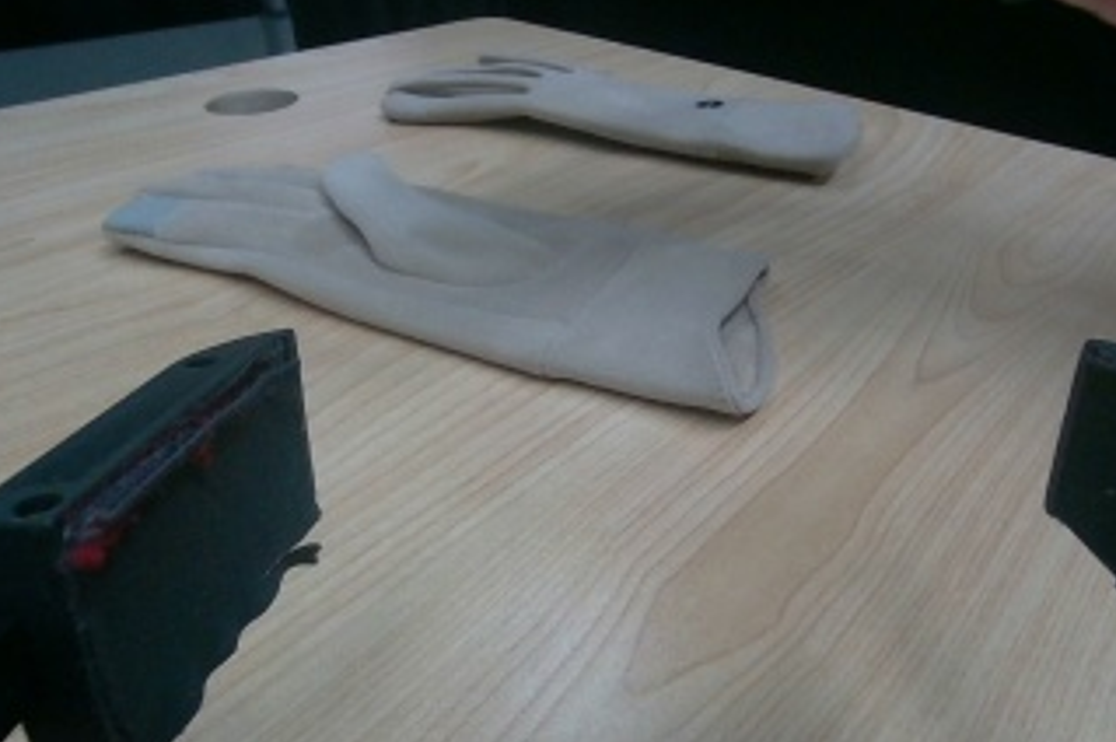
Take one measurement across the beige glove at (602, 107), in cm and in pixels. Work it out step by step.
True size ~ 24.2 cm
Edge pixels: (399, 82), (854, 140)
Size in the image = sqrt((854 - 399)**2 + (140 - 82)**2) = 459 px
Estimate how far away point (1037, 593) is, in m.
0.159
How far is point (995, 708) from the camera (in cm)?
13.8
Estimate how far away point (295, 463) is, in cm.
8.8
